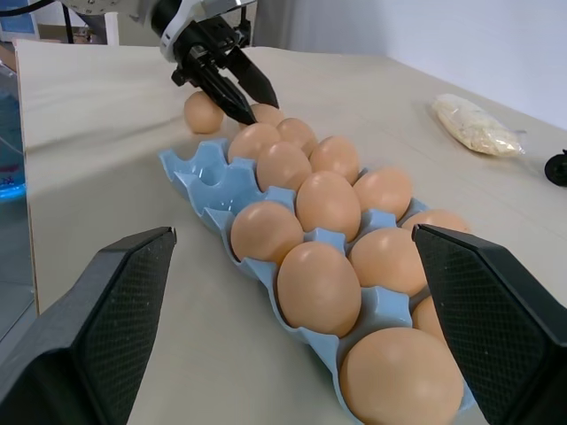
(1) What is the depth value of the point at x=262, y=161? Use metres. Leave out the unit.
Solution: 0.259
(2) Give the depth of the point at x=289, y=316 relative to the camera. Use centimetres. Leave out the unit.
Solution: 17.5
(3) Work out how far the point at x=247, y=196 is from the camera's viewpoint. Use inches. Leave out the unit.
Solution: 10.0
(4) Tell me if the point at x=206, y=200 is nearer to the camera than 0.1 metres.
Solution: no
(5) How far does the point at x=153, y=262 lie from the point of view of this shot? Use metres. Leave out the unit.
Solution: 0.085
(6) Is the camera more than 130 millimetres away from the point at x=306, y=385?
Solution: yes
